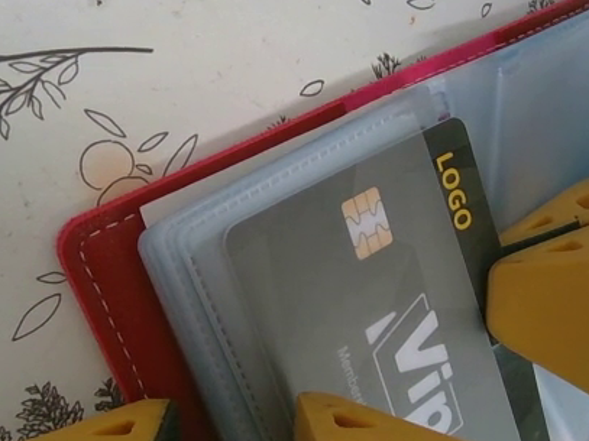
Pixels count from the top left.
When the point at 550,130 and the card holder near 106,298 are compared by distance to the camera, the closer is the card holder near 106,298.
From the look of it, the point at 165,276 is 8.5 cm from the camera.
The dark grey credit card near 345,313 has a depth from the camera of 10.1 cm.
Of the two, the point at 390,61 and the point at 23,420, the one nearest the camera is the point at 23,420.
Comparing how far the point at 355,297 and the point at 507,70 are from the camera, the farther is the point at 507,70.
The depth at the point at 387,64 is 11.7 cm.
